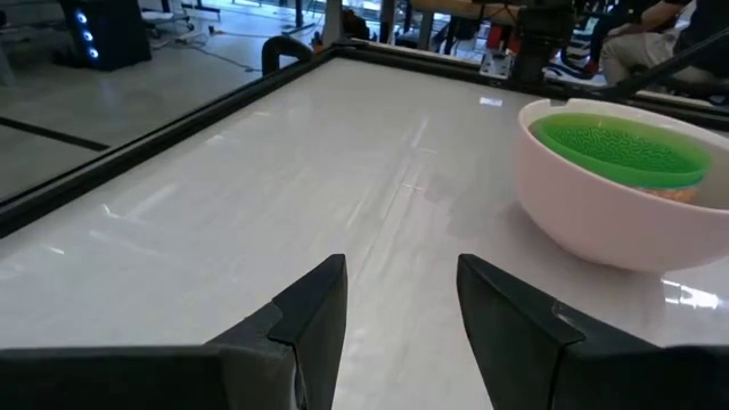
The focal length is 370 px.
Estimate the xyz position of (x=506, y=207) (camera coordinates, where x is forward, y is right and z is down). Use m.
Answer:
(0.376, 0.141, -0.001)

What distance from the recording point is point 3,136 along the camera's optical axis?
1.747 meters

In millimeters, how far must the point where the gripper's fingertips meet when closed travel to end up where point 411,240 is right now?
208

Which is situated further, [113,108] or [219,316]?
[113,108]

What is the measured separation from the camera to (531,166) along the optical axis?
0.281 metres

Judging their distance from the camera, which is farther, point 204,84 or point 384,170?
point 204,84

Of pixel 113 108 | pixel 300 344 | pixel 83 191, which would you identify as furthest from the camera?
pixel 113 108

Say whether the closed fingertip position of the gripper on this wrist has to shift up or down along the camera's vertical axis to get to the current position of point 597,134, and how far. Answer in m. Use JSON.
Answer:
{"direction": "up", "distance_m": 0.088}

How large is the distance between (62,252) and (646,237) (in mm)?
410

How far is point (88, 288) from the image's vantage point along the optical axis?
0.237 meters

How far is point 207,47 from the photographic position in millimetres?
3227

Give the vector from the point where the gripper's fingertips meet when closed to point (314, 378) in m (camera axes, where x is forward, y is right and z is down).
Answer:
(-0.039, -0.020, 0.014)

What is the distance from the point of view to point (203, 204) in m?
0.327

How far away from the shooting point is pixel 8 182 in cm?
145.0

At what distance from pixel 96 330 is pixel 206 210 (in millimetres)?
130

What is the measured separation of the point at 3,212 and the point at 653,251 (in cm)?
46.8

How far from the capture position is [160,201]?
1.063ft

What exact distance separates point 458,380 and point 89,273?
0.249 m

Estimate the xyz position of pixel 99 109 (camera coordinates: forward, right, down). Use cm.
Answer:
(208.4, -153.2, -56.2)

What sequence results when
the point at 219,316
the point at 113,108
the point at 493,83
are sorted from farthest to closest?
the point at 113,108 > the point at 493,83 > the point at 219,316

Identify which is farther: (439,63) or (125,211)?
(439,63)

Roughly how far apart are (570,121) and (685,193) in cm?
11.4

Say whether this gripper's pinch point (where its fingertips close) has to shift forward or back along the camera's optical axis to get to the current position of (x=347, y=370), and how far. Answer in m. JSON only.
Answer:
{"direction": "forward", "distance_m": 0.099}

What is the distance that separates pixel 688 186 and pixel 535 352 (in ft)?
0.940

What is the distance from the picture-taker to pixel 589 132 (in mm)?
343

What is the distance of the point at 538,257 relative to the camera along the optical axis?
312mm

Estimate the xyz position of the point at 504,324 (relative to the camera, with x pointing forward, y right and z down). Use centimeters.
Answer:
(7.7, 2.8, 2.4)
